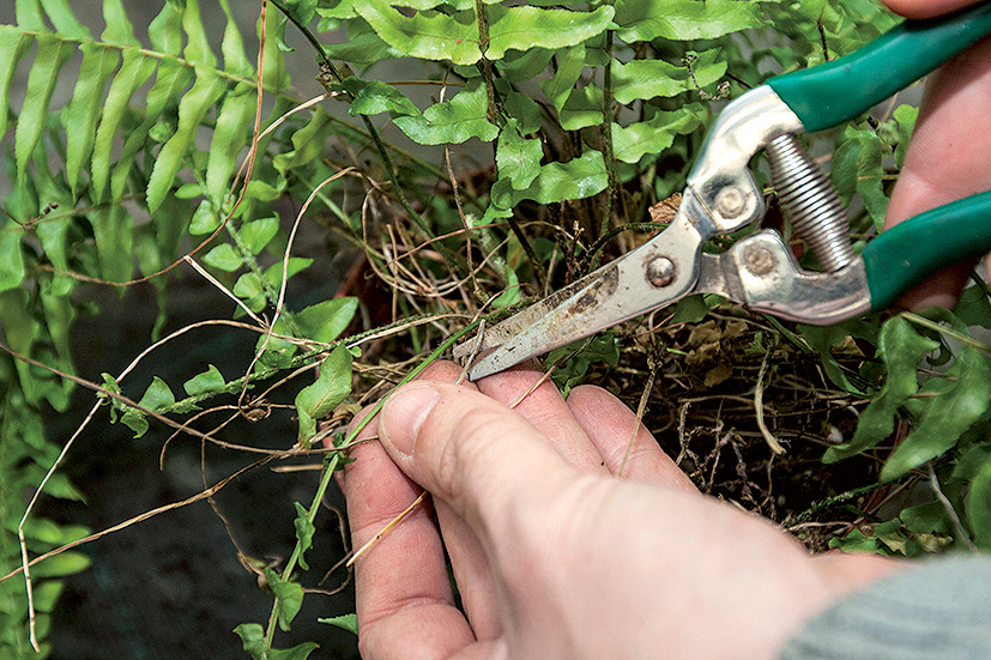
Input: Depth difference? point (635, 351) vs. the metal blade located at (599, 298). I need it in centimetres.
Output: 5.9 centimetres.
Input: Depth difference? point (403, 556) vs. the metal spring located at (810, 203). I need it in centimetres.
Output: 4.6 centimetres.
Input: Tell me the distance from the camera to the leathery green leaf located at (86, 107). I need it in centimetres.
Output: 22.2 centimetres.
